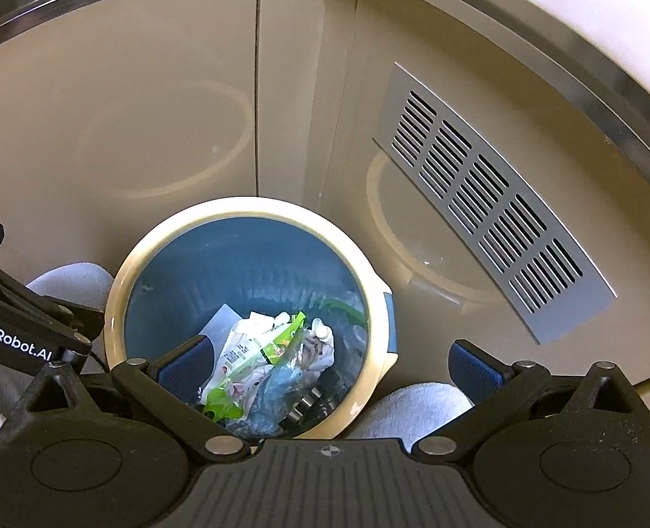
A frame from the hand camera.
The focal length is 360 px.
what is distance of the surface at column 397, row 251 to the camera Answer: around 35.9 centimeters
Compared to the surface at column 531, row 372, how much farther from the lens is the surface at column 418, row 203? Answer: around 22.2 centimeters
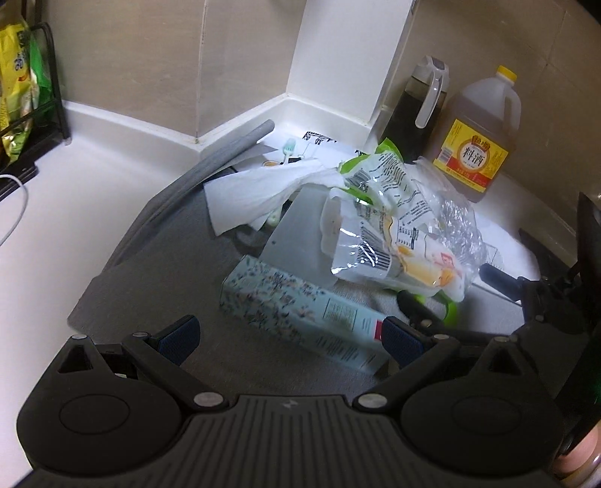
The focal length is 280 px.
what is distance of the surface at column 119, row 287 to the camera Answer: around 19.2 centimeters
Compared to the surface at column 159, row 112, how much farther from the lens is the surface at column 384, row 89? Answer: around 12.5 centimeters
